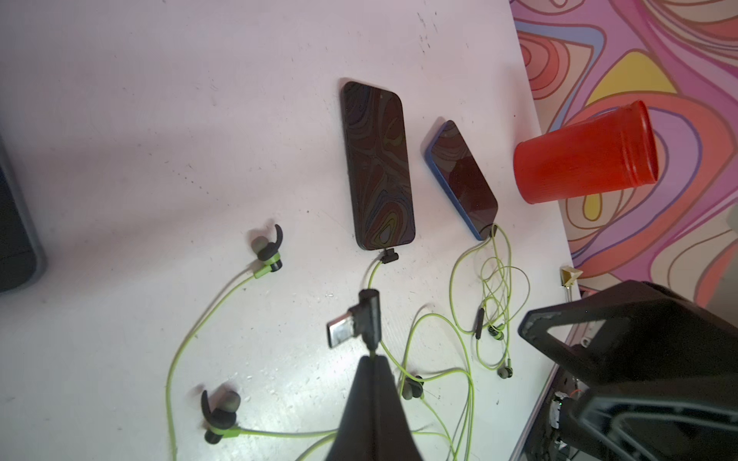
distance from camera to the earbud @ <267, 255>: 6.9 in
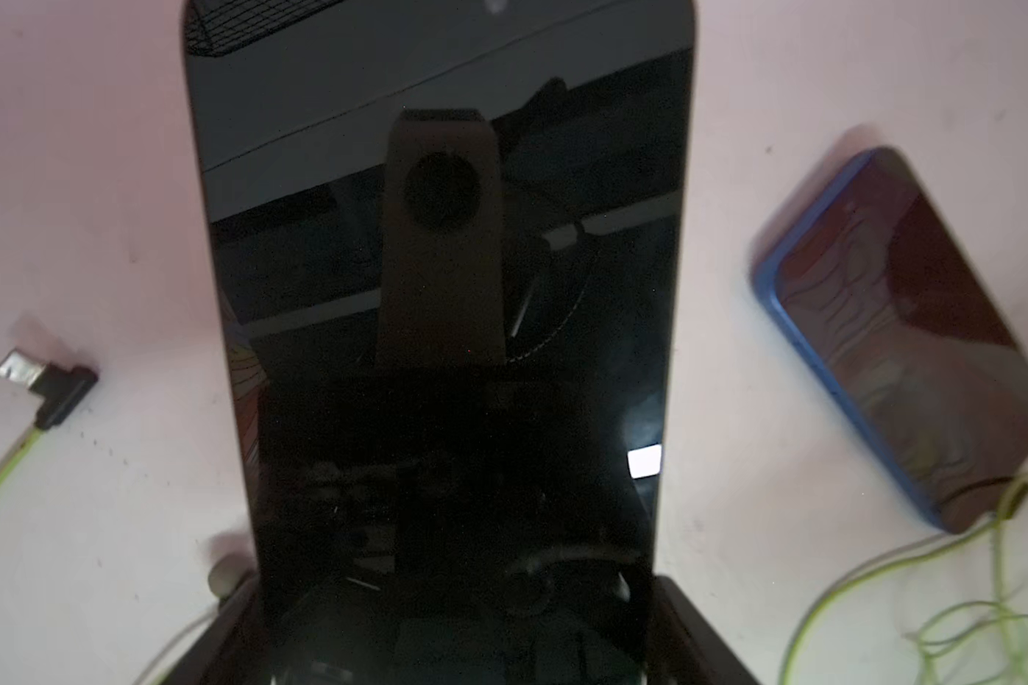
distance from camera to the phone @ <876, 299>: 7.4 in
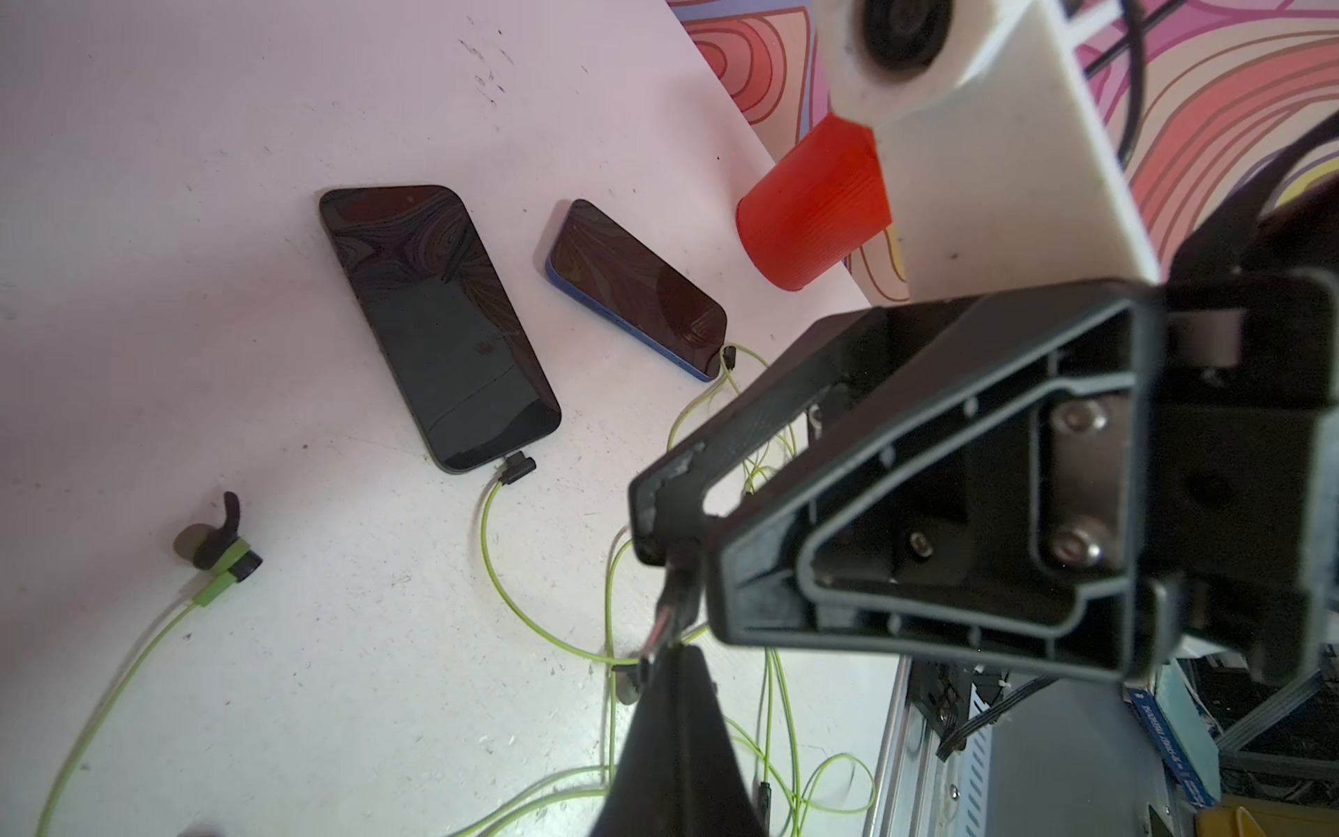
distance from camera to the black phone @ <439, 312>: 9.7 in
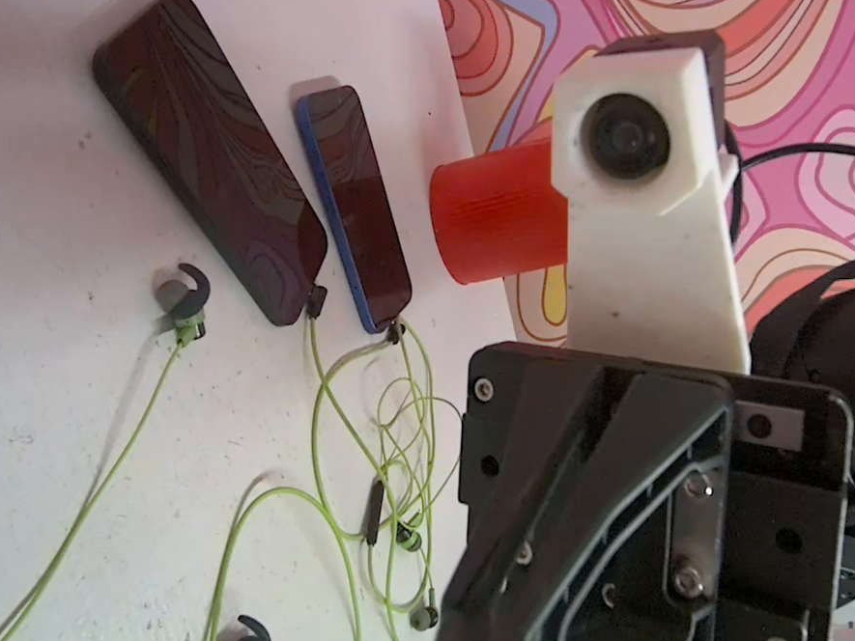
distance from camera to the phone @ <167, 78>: 11.1 in
